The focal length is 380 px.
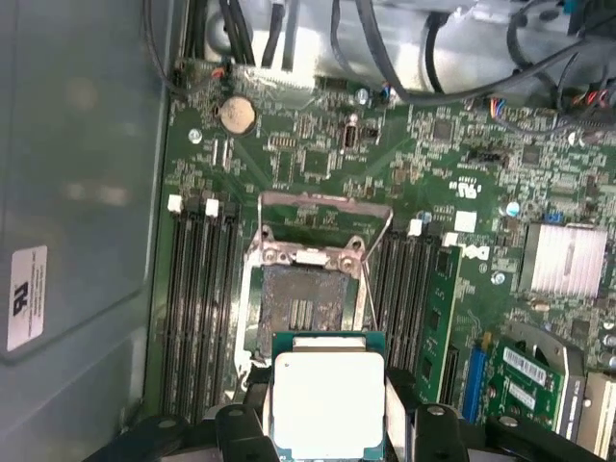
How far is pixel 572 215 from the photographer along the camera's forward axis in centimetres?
24.1

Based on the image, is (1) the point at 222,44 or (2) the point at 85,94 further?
(1) the point at 222,44

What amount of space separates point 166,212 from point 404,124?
0.15 m

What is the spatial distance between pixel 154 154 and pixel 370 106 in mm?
130

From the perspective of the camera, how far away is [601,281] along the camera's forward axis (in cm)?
24.6

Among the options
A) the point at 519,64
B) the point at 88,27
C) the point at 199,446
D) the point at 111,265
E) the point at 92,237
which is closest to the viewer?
the point at 199,446

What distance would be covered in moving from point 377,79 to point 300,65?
0.05m

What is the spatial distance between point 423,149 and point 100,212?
18.0 cm

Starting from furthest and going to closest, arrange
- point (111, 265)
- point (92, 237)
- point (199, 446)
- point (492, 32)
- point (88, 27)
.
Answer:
point (492, 32), point (111, 265), point (92, 237), point (88, 27), point (199, 446)

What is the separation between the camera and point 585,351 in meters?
0.25

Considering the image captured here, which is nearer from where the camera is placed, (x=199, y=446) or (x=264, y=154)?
(x=199, y=446)

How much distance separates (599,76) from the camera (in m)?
0.24

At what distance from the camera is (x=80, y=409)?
6.52 inches

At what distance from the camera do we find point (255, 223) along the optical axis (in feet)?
0.76

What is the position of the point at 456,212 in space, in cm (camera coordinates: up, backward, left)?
(1.5, -23.7, -9.4)

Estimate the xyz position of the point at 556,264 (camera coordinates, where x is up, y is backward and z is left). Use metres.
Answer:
(-0.017, -0.233, -0.154)

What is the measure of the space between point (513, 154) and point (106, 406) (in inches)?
10.78

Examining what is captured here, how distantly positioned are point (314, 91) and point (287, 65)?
0.097ft

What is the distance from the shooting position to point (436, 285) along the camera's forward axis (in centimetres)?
22.7

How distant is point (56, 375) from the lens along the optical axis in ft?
0.46

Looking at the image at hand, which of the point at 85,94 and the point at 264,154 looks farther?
the point at 264,154

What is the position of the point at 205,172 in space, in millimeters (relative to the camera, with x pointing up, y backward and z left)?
(38, -227, 60)

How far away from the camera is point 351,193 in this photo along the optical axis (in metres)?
0.23
